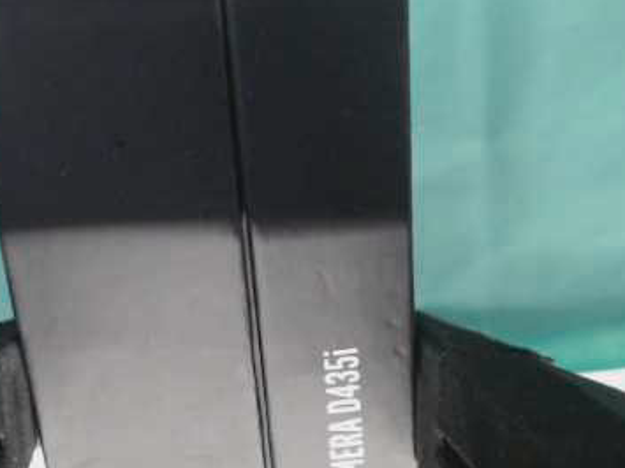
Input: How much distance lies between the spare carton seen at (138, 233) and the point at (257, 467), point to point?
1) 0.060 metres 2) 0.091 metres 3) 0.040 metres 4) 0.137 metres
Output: 3)
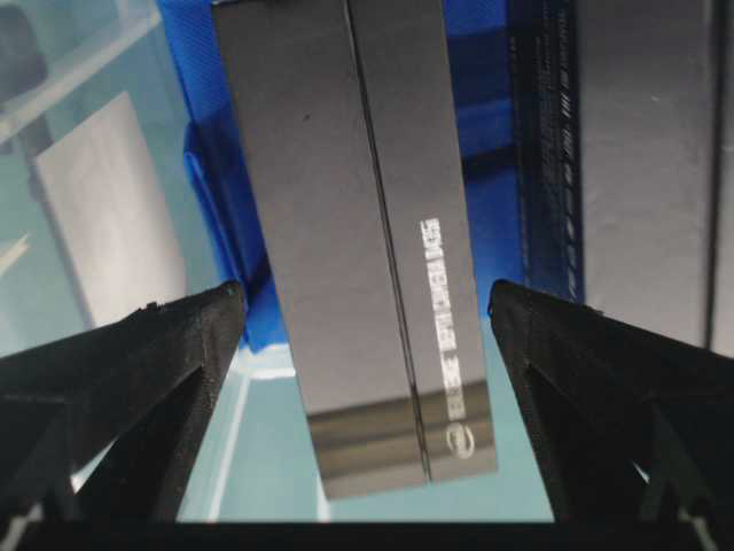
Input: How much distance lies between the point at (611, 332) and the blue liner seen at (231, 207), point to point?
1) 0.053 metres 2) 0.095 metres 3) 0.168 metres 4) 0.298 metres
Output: 3)
